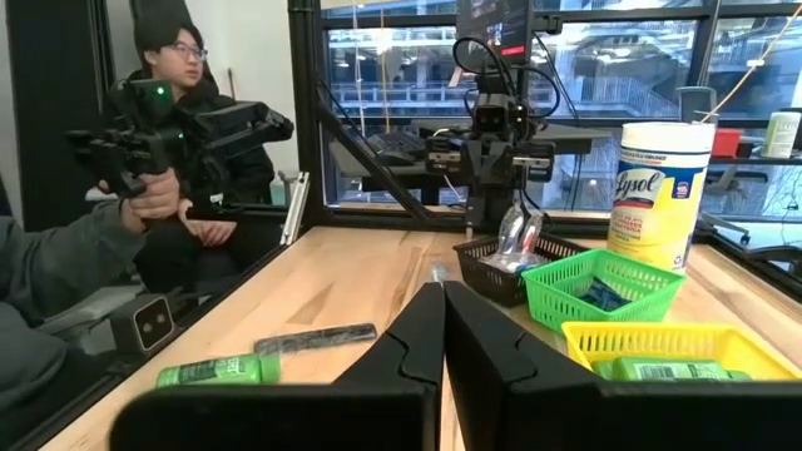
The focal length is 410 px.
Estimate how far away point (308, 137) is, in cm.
79.1
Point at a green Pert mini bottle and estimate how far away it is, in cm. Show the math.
Position in the image: (252, 368)
Edge pixels: (159, 373), (280, 368)
Apparent size = sqrt((280 - 159)**2 + (373 - 368)**2) = 121 px
True size ~ 10.2 cm
Depth = focal length * true size / apparent size = 410 * 10.2 / 121 = 34.6 cm
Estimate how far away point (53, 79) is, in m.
1.539
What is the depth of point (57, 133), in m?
1.591
